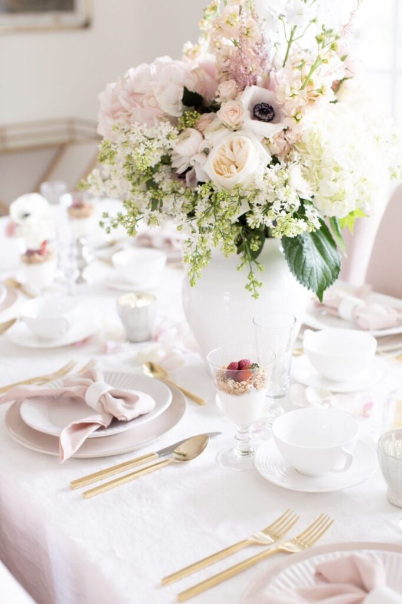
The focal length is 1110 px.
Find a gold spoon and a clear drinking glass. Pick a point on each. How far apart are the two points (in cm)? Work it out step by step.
Gold spoon: at (177, 456), depth ≈ 154.6 cm
Clear drinking glass: at (241, 395), depth ≈ 148.3 cm
Gap across the image ≈ 12.5 cm
Depth gap = 154.6 − 148.3 = 6.3 cm
Straight-line distance = √(gap across the image² + depth gap²) = √(12.5² + 6.3²) = 14.0 cm
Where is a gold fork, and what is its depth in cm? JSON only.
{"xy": [252, 540], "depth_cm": 135.8}
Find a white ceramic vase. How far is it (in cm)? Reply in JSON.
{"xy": [234, 303], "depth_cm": 171.3}
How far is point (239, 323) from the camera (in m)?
1.718
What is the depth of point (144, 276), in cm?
223.4
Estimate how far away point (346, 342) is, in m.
1.790
